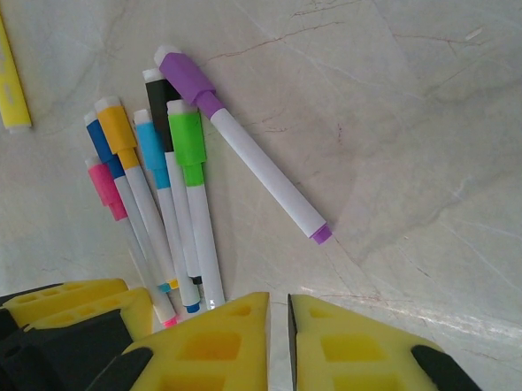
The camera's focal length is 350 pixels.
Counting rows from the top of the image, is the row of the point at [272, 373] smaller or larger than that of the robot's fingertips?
The row number is larger for the point at [272, 373].
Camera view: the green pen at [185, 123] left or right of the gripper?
That's left.
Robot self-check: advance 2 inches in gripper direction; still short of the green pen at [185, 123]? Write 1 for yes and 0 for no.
1
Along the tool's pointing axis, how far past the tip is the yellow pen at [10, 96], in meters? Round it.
Around 0.17 meters forward.
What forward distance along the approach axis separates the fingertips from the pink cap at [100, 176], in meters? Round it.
Around 0.12 meters forward.
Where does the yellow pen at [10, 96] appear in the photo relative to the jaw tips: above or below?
The yellow pen at [10, 96] appears above the jaw tips in the photo.
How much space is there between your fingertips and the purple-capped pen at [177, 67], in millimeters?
114 millimeters away.
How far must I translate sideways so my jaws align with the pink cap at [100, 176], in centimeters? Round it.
About 11 centimeters to the left.
